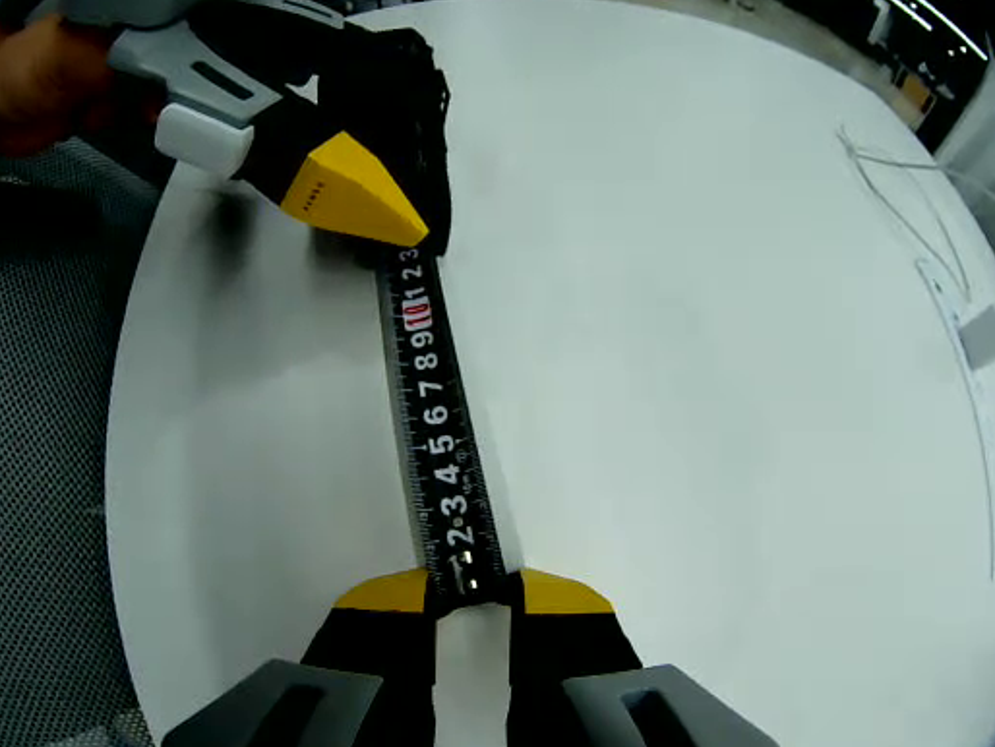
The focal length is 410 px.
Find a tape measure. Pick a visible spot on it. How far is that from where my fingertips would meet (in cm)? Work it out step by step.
Where the fingertips would meet: pixel (485, 556), depth ≈ 12.5 cm
Tape measure: pixel (442, 469), depth ≈ 11.7 cm
Forward = object depth − fingertip depth = 11.7 − 12.5 = -0.8 cm
Right of the fingertips ≈ -1.3 cm
Down from the fingertips ≈ -3.3 cm
Distance = √(forward² + right² + down²) = √((-0.8)² + (-1.3)² + (-3.3)²) = 3.6 cm
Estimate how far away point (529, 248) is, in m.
0.172
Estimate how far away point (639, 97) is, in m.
0.224
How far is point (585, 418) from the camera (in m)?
0.143
